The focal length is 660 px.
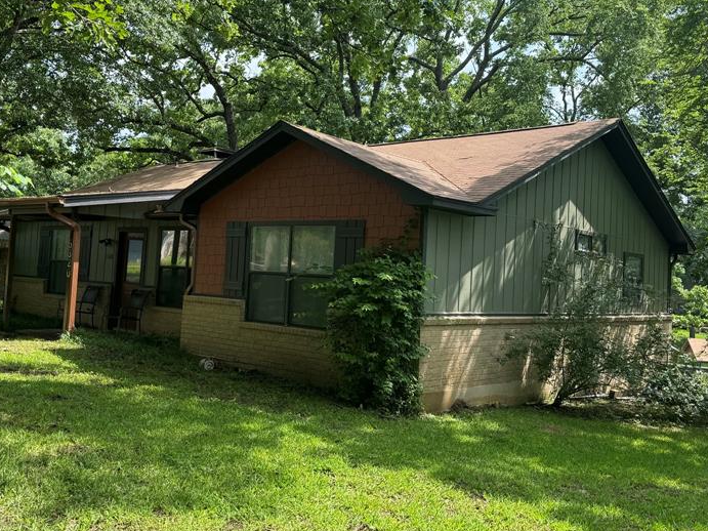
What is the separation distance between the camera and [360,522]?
15.1 feet

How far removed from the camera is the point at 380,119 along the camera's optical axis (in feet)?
73.0

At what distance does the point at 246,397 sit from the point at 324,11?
495 centimetres

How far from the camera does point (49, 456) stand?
526cm

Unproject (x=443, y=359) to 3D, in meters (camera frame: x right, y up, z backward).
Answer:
(1.22, -1.28, -9.16)

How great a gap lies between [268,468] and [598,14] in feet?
83.6

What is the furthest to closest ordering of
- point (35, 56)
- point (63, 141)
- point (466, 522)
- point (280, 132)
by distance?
point (63, 141) → point (35, 56) → point (280, 132) → point (466, 522)

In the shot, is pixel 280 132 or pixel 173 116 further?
pixel 173 116

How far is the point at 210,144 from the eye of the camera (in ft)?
82.6

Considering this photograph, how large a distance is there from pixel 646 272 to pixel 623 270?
1.61 m

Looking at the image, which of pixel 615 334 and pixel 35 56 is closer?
pixel 615 334

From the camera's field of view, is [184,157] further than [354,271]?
Yes

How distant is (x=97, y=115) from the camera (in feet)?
62.4

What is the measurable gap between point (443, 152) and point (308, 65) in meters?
11.1

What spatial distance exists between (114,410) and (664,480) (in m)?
5.71

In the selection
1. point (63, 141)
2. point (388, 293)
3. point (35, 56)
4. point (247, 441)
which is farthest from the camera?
point (63, 141)

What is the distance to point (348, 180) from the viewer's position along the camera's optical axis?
9667mm

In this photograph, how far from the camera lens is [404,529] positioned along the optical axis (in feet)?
14.9

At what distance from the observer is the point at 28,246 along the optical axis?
56.7 feet

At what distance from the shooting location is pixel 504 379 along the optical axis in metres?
10.3

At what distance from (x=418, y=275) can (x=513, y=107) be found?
56.7 ft

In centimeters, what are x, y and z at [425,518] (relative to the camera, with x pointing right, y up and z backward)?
(51, -178, -479)

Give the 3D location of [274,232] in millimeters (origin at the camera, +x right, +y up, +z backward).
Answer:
(-1306, 550, -10626)
